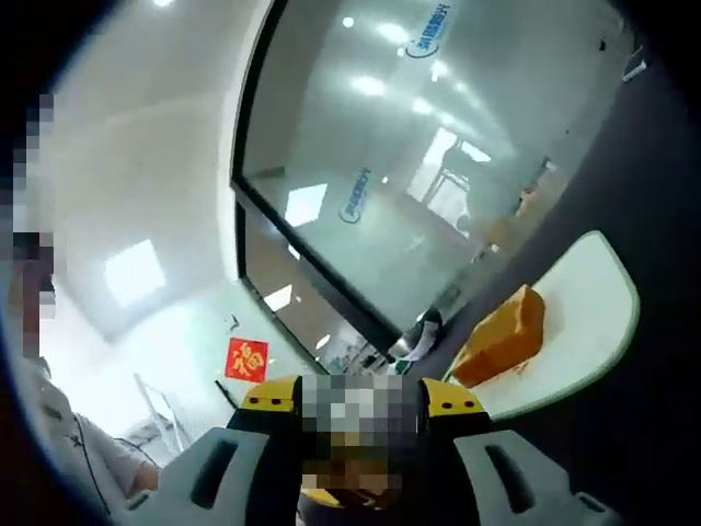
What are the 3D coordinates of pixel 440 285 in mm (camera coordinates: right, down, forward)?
(269, 56, 766)

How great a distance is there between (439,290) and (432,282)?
41mm

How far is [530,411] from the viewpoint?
0.107 metres

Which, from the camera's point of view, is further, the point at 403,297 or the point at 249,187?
the point at 249,187

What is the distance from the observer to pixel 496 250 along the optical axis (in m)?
0.597

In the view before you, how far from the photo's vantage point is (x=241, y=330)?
1.680 metres

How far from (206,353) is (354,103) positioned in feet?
6.300

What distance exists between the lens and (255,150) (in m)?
1.114

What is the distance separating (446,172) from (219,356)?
1.895 meters

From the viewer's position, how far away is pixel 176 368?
50.33 inches

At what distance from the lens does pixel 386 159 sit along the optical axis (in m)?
0.696

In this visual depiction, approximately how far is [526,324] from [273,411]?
0.196m

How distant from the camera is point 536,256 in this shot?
342 millimetres

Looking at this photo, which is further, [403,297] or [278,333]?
[278,333]

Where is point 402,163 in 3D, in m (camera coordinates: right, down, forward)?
(0.125, -0.330, 0.669)

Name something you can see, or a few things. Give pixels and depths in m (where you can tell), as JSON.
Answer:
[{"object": "white board", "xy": [581, 318]}, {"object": "orange block", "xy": [502, 335], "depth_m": 0.177}]

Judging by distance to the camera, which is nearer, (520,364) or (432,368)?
(520,364)

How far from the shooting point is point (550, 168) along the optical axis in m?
0.406
